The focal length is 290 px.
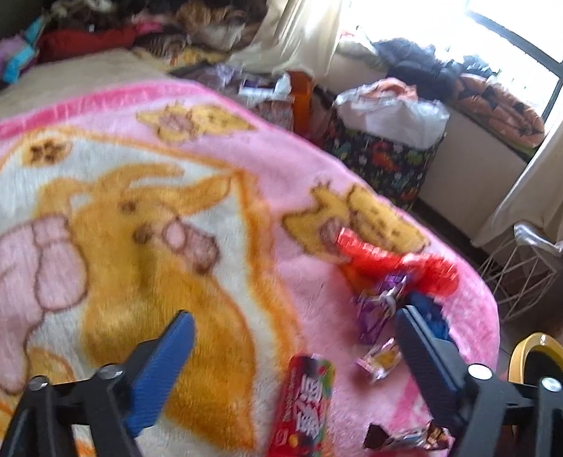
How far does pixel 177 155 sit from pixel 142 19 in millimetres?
1278

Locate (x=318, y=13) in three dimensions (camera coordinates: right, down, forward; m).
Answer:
(0.201, -1.259, 1.307)

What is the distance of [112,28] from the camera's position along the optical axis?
3.139 ft

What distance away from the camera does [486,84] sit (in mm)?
1043

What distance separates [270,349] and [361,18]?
2233mm

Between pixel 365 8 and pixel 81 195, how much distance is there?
2202 millimetres

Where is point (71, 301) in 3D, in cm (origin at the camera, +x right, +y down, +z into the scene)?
(-16.6, 5.5, 17.4)

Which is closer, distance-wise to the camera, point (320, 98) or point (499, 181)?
point (499, 181)

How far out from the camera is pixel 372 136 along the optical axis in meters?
1.07

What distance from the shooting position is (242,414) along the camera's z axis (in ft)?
0.51

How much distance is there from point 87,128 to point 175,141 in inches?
6.75

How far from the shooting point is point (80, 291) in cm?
18.5

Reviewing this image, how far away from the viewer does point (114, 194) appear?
0.28m

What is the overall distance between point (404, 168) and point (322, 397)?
110.5cm

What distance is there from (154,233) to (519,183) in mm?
1377

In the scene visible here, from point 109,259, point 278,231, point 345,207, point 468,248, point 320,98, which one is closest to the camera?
point 109,259

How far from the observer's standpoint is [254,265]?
0.856ft

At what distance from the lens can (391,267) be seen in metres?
0.28

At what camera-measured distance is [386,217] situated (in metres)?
0.40

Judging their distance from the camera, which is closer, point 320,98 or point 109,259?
point 109,259

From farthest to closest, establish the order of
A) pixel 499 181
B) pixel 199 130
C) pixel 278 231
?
pixel 499 181
pixel 199 130
pixel 278 231

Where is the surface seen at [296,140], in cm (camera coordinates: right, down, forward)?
(2.8, -17.0, 53.1)

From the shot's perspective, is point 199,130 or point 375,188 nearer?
point 199,130
